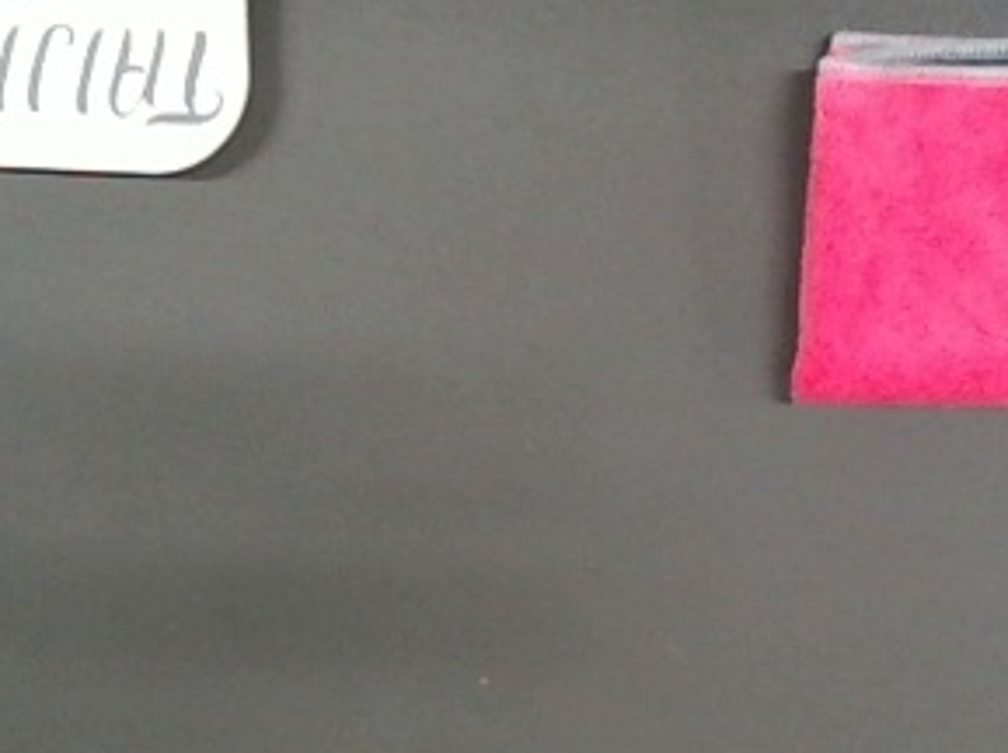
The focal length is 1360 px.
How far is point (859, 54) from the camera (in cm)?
43.9
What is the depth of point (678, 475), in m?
0.486
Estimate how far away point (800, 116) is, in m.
0.453
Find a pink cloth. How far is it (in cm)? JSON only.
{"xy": [985, 235], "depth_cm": 44.4}
